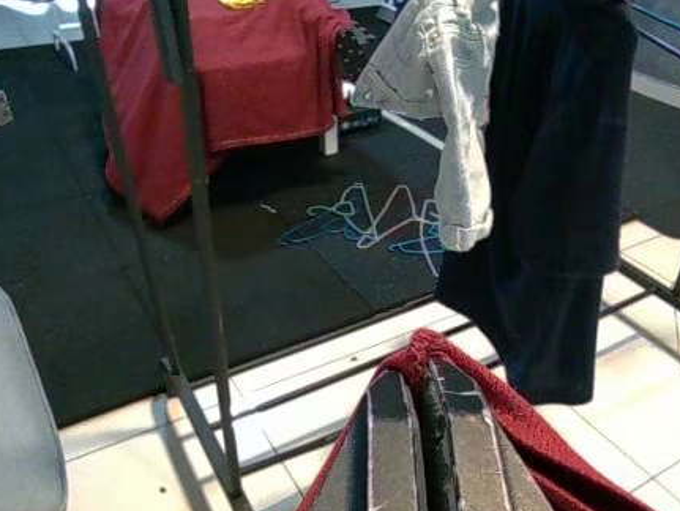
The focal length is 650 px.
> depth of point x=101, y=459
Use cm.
Point x=101, y=459 sits about 113.9cm away.
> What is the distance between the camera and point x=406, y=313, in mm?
1487mm.
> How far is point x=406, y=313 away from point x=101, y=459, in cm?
They're about 72.0cm apart.
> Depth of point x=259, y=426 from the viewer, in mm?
Estimated at 1202mm.
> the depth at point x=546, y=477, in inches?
Its depth is about 3.6in.
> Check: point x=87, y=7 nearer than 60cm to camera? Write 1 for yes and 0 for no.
0
